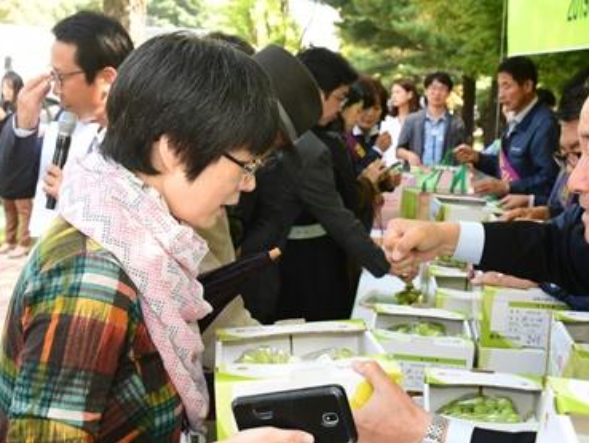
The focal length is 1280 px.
What depth does the camera see the pink scarf at?
1.78 m
Tell me which of the white cardboard box @ (297,339) and the cardboard box of grapes @ (286,381) is more distant from the lens.
the white cardboard box
In the actual world, the microphone @ (63,146) is how far from the white cardboard box @ (297,339)?
1.16 m
checking depth order, pixel (77,331) or the microphone nearer the camera?
pixel (77,331)
What's the depth to pixel (578,402)?
1.54 m
